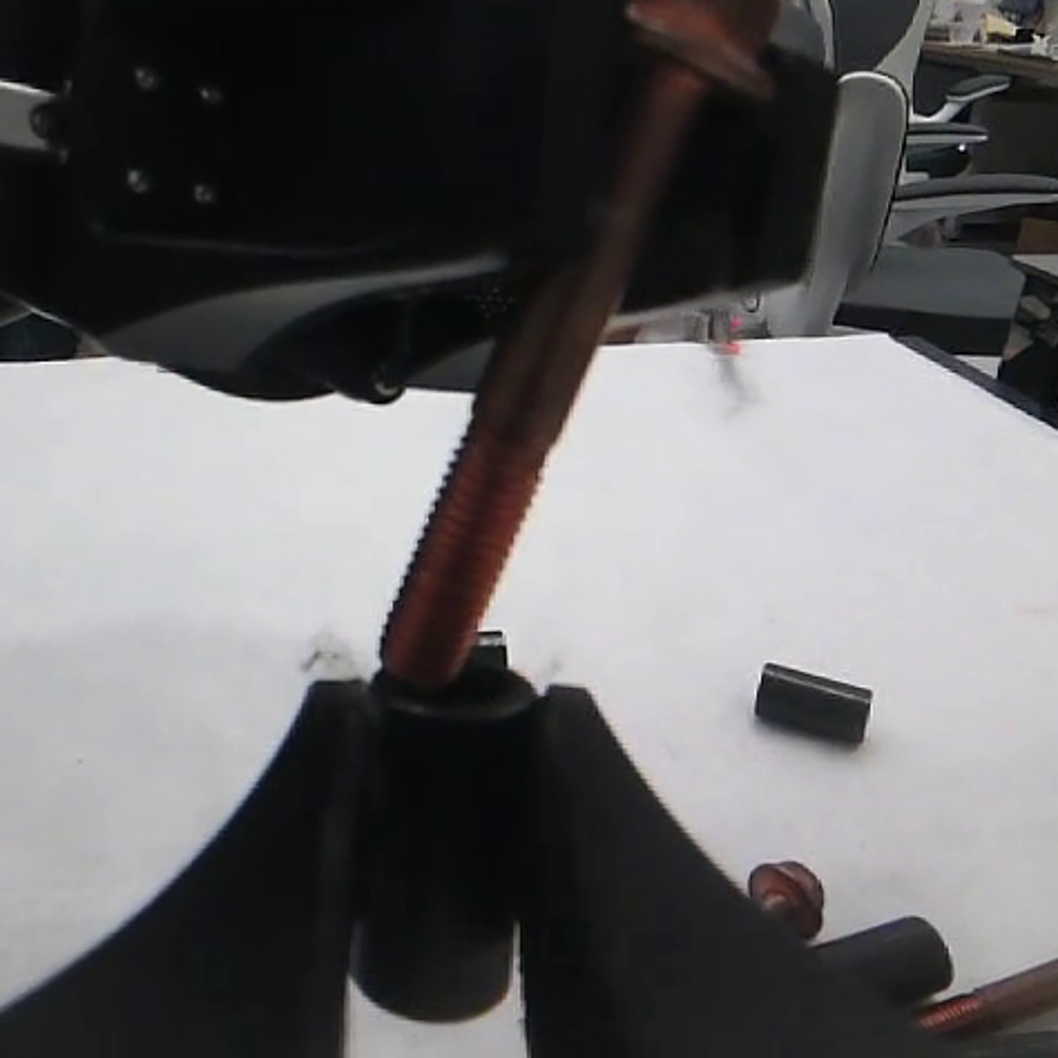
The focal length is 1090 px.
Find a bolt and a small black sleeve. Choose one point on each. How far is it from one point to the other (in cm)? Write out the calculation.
Bolt: at (1043, 978), depth ≈ 25.5 cm
Small black sleeve: at (815, 701), depth ≈ 34.2 cm
Offset in the image plane ≈ 5.1 cm
Depth offset = 34.2 − 25.5 = 8.7 cm
Distance = √(offset in the image plane² + depth offset²) = √(5.1² + 8.7²) = 10.1 cm
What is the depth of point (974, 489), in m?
0.522
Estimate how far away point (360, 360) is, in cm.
16.2
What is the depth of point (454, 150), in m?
0.092
